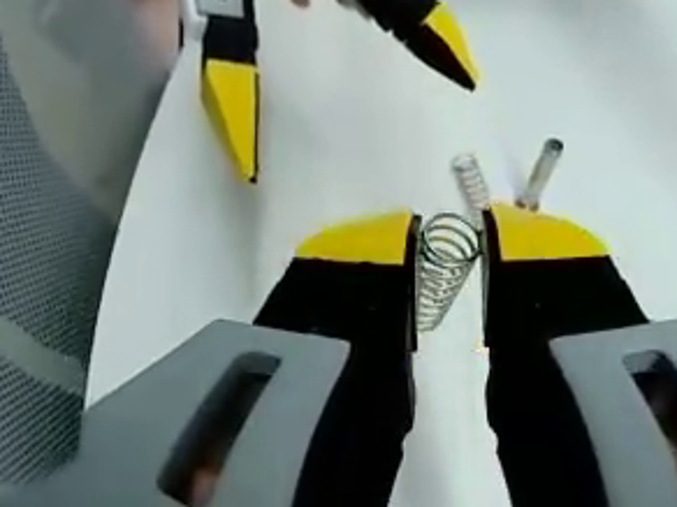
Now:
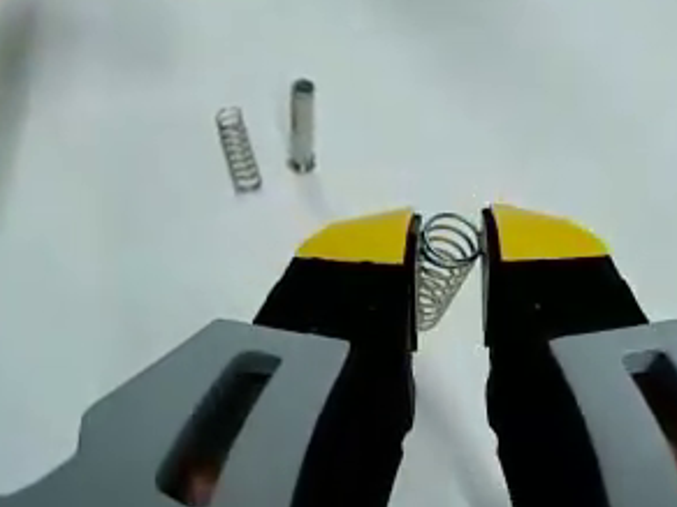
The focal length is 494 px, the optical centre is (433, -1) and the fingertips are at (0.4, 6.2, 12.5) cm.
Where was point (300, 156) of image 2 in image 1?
[527, 198]
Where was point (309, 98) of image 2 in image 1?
[556, 154]
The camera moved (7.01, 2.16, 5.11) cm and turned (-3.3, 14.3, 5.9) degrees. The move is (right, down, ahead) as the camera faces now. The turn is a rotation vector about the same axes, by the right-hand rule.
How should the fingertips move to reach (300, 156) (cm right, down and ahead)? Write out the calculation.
Same point in image 1: (527, 198)
Lens distortion: too large to triangulate
Depth by eye: about 24.7 cm
Right of the camera: about -7.1 cm
Down from the camera: about 8.4 cm
Offset = (right, down, depth) - fingertips = (-7.1, 8.4, 24.7) - (0.4, 6.2, 12.5) = (-7.5, 2.2, 12.2) cm
Between the fingers? no
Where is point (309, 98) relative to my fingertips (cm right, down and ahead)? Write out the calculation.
Same point in image 1: (556, 154)
Lens distortion: too large to triangulate
Depth by eye: about 22.7 cm
Right of the camera: about -5.9 cm
Down from the camera: about 4.7 cm
Offset = (right, down, depth) - fingertips = (-5.9, 4.7, 22.7) - (0.4, 6.2, 12.5) = (-6.3, -1.5, 10.2) cm
Between the fingers? no
